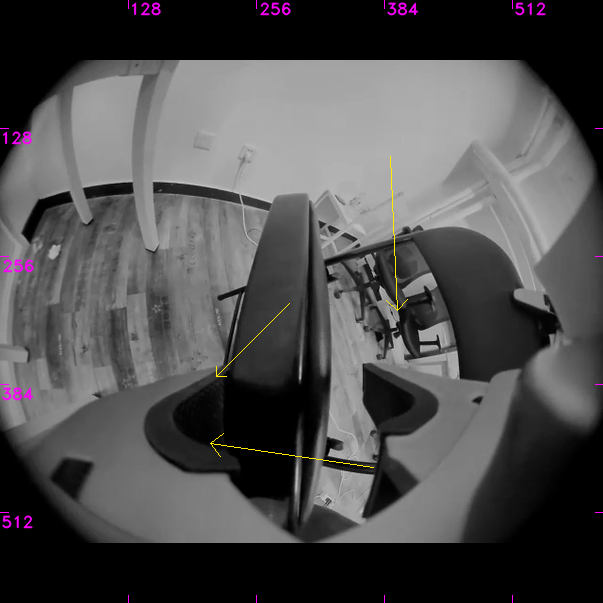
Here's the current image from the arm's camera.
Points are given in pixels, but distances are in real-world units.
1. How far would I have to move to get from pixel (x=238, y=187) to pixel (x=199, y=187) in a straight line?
Somewhere around 0.261 m.
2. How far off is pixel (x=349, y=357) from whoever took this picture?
Roughly 1.207 m from the viewpoint.
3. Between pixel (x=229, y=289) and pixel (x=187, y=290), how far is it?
Somewhere around 0.211 m.
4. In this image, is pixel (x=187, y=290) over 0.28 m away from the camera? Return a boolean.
True
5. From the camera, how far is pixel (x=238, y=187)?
It's about 0.783 m away.
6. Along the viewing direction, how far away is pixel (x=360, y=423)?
Looks like 1.030 m.
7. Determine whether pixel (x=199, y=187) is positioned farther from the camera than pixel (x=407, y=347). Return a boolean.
False
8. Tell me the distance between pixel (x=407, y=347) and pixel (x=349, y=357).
It comes to 0.667 m.
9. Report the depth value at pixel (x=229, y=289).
Roughly 0.715 m.
